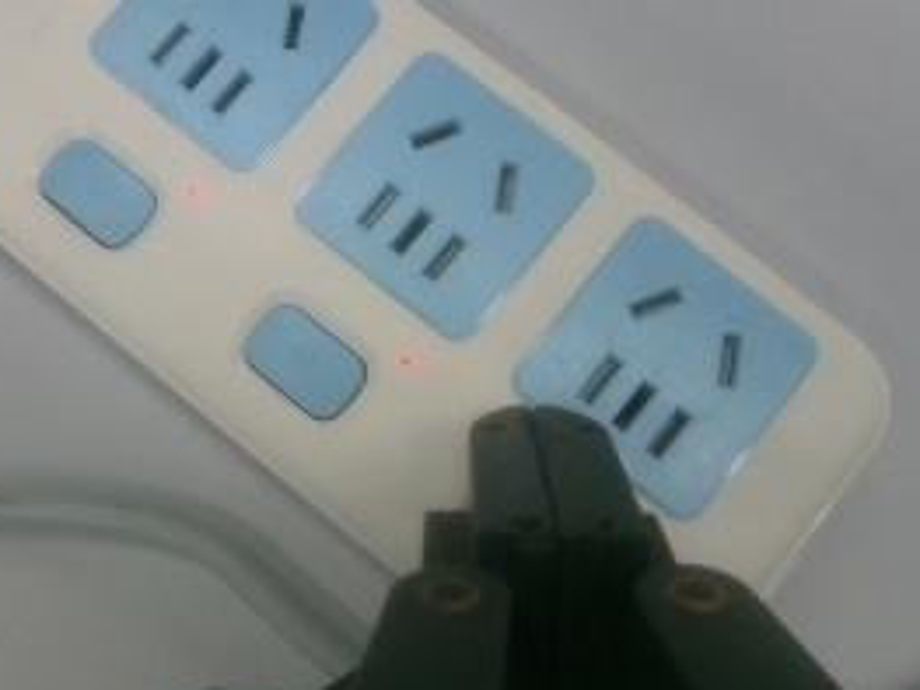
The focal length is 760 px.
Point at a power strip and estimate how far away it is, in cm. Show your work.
Pixel: (348, 236)
Opposite edges: (218, 426), (494, 64)
Span in pixels = √((494 − 218)² + (426 − 64)²) = 455 px
Physical span ≈ 7.0 cm
Distance from the camera = focal length × physical span ÷ span in pixels = 760 × 7.0 ÷ 455 = 11.7 cm
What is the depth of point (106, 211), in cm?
11.7
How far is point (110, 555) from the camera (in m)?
0.140
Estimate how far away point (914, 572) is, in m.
0.140
